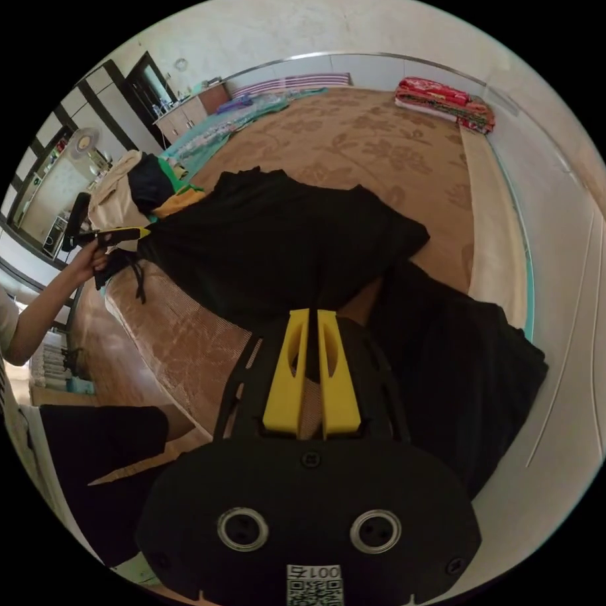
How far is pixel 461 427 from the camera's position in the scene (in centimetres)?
13.4

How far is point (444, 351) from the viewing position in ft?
0.571

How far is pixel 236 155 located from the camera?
20.60 inches

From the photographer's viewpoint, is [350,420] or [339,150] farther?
[339,150]

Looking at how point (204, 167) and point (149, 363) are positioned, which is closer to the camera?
point (149, 363)

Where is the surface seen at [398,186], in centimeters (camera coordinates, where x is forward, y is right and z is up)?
(31.5, 19.3, 24.4)

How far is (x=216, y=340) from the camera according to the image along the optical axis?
0.905 ft

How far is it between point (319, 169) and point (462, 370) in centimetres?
47.6

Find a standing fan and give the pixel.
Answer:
[85, 144]

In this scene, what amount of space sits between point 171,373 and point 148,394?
1079 mm

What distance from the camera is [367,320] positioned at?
234mm

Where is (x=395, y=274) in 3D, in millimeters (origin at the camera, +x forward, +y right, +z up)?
(232, 124, 40)

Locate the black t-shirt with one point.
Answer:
[273, 222]

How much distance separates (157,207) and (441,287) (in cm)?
65.8

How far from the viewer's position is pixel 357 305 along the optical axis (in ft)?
0.810

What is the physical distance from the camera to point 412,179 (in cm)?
31.6

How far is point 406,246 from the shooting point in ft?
0.813

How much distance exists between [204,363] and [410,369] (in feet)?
0.947

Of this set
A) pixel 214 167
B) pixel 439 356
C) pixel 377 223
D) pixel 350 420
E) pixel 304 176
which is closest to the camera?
pixel 350 420
